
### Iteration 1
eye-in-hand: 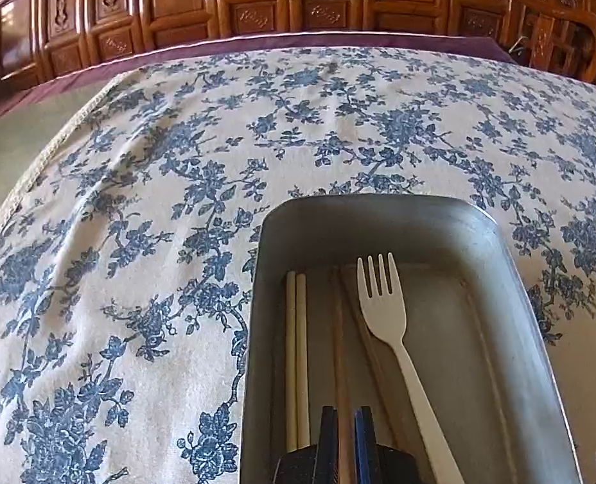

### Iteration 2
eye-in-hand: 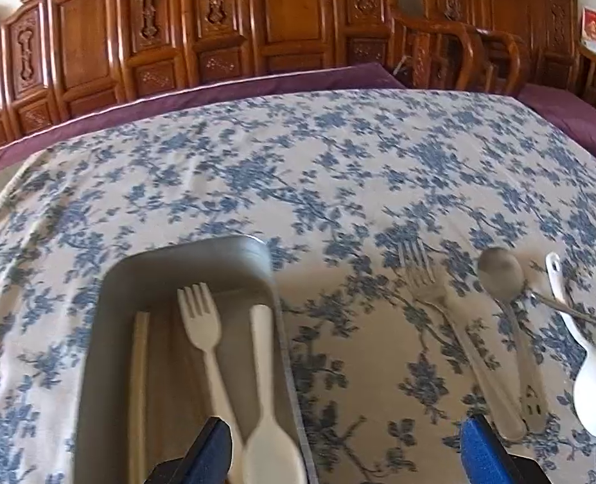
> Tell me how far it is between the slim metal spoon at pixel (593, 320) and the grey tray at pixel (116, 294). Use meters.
about 0.377m
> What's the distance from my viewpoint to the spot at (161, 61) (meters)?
about 1.181m
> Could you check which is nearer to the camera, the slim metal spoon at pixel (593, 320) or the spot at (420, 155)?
the slim metal spoon at pixel (593, 320)
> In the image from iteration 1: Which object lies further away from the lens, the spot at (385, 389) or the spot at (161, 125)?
the spot at (161, 125)
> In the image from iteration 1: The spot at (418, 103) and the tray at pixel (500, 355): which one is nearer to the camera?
the tray at pixel (500, 355)
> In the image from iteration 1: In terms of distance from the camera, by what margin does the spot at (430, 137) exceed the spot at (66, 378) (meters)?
about 0.161m
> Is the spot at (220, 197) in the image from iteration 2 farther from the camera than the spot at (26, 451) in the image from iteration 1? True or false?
true
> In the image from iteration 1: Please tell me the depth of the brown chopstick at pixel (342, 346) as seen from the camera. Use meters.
about 0.201m
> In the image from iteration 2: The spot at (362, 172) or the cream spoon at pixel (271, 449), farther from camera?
the spot at (362, 172)
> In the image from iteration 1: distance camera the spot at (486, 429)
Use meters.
about 0.161m
